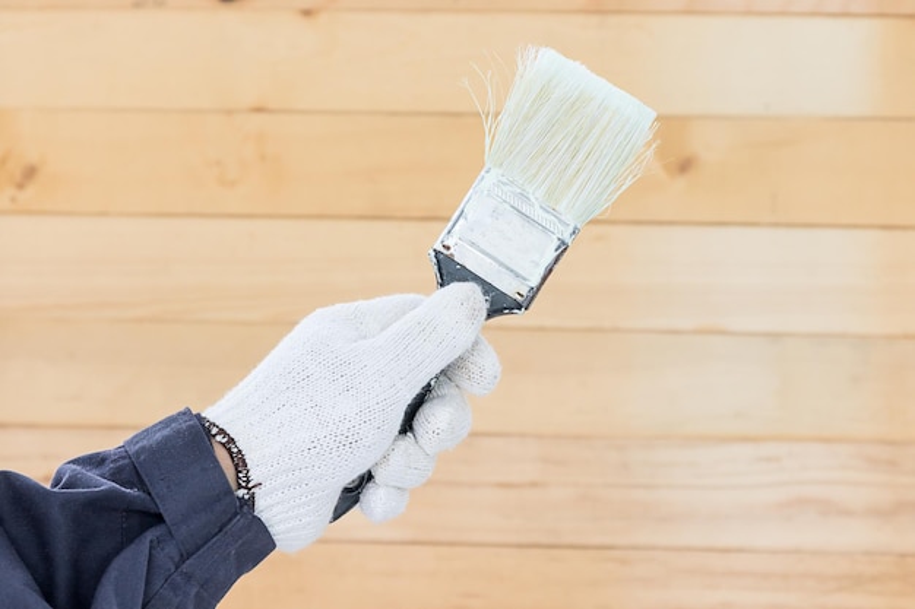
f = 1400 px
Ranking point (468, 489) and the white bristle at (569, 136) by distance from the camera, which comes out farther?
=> point (468, 489)
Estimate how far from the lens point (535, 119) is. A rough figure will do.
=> 665mm
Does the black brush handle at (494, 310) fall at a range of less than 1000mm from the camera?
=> yes
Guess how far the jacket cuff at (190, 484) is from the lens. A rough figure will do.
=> 634mm
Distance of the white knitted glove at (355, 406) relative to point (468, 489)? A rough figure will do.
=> 234mm
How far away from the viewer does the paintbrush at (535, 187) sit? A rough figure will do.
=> 667mm
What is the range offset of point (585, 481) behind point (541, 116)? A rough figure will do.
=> 217mm
